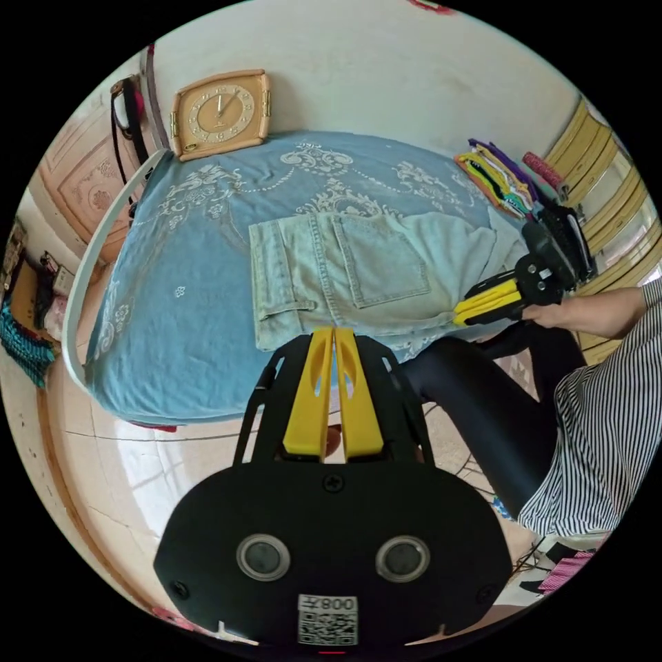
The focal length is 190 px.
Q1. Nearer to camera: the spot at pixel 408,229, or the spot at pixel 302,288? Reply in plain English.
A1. The spot at pixel 302,288, by the look of it.

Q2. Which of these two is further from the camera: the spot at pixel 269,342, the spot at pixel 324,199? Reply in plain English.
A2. The spot at pixel 324,199 is the more distant one.

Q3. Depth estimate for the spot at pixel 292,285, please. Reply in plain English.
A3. About 13.3 in.

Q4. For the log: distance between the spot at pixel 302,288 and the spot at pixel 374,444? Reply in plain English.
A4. Approximately 12.1 in.

